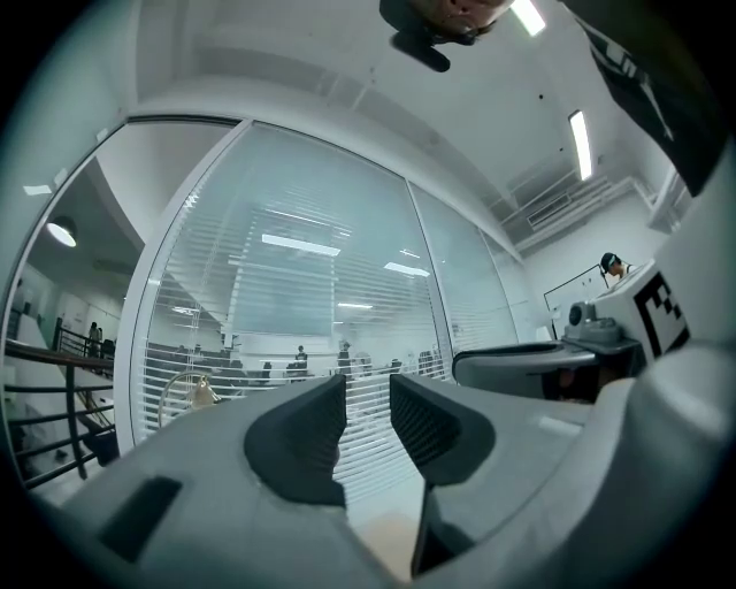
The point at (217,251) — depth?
About 41.2 centimeters.
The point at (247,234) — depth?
About 47.6 centimeters.
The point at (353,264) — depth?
About 65.0 centimeters.
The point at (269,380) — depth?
About 39.3 centimeters.
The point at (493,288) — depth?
About 125.7 centimeters.
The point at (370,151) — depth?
About 103.3 centimeters.
